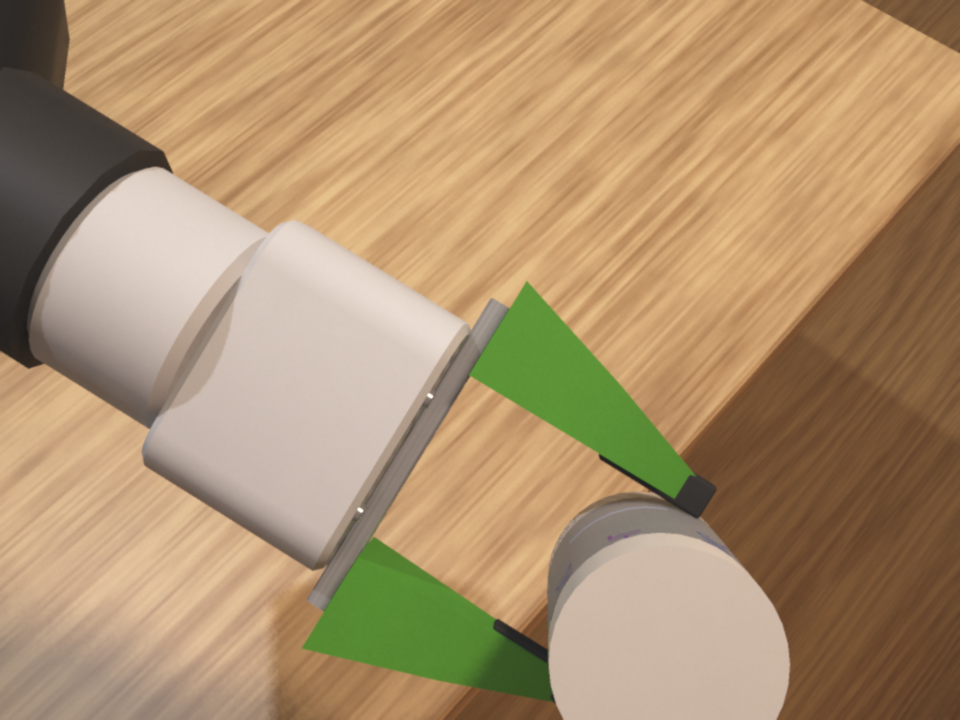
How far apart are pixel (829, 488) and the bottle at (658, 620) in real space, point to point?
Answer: The vector from pixel (829, 488) to the bottle at (658, 620) has a length of 1083 millimetres.
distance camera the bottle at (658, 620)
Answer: Looking through the camera, the bottle at (658, 620) is about 242 millimetres away.
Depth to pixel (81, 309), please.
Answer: Measured from the camera, pixel (81, 309) is 276 millimetres away.
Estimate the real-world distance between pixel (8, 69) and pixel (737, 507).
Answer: Measured in 3D, the distance from pixel (8, 69) to pixel (737, 507) is 1070 millimetres.
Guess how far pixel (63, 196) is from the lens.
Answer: Pixel (63, 196) lies at roughly 274 millimetres from the camera.
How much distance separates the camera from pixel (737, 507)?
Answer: Measured from the camera, pixel (737, 507) is 1253 millimetres away.
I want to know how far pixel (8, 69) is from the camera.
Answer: The range from the camera to pixel (8, 69) is 293 millimetres.
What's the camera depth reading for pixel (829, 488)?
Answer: Measured from the camera, pixel (829, 488) is 1263 millimetres away.
